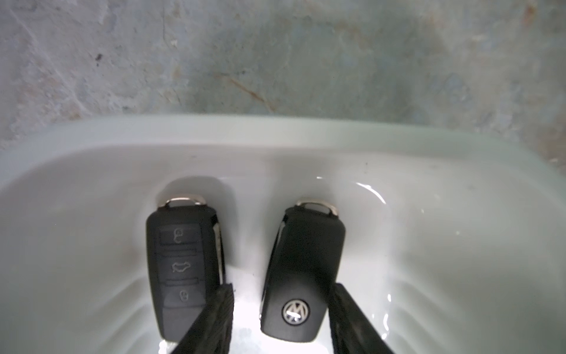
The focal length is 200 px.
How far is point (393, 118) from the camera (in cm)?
10.7
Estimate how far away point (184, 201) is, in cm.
10.1
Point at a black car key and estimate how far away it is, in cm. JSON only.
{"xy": [185, 256], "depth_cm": 9.4}
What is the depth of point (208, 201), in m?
0.11
